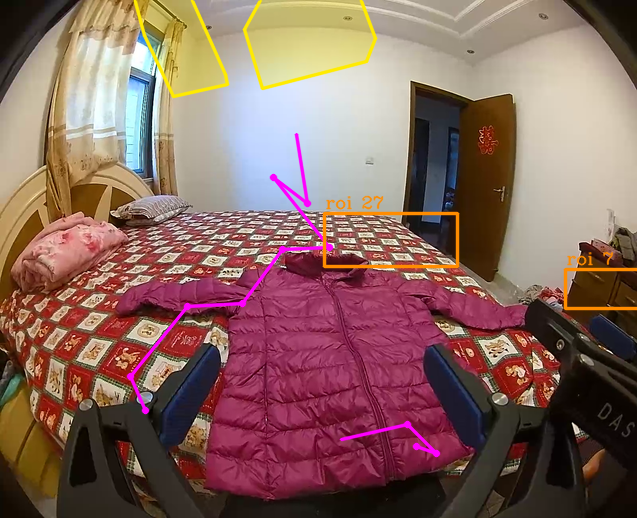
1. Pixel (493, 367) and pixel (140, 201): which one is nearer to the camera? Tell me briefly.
Depth-wise, of pixel (493, 367) and pixel (140, 201), the nearer is pixel (493, 367).
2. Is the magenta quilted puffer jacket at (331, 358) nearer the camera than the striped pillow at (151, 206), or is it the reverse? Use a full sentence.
Of the magenta quilted puffer jacket at (331, 358) and the striped pillow at (151, 206), the one in front from the camera's view is the magenta quilted puffer jacket.
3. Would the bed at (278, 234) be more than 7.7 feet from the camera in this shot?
no
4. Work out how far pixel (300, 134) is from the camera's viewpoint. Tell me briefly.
The distance between the lens and pixel (300, 134) is 7.0 feet.
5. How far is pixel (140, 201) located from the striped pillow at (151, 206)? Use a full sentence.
The distance from pixel (140, 201) to the striped pillow at (151, 206) is 0.4 feet.
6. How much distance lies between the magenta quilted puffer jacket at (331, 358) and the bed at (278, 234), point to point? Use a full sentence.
The real-world distance between the magenta quilted puffer jacket at (331, 358) and the bed at (278, 234) is approximately 2.7 feet.
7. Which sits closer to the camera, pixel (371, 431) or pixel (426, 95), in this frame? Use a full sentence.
Between pixel (371, 431) and pixel (426, 95), the one that comes first in depth is pixel (371, 431).
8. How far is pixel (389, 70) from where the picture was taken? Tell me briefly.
The range from the camera to pixel (389, 70) is 6.1 feet.
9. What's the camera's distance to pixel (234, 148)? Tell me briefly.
The range from the camera to pixel (234, 148) is 6.9 feet.
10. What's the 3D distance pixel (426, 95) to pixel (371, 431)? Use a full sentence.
A string stretched from pixel (426, 95) to pixel (371, 431) would measure 10.4 feet.
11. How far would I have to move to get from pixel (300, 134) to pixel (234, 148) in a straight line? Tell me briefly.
The estimated distance from pixel (234, 148) to pixel (300, 134) is 2.2 feet.
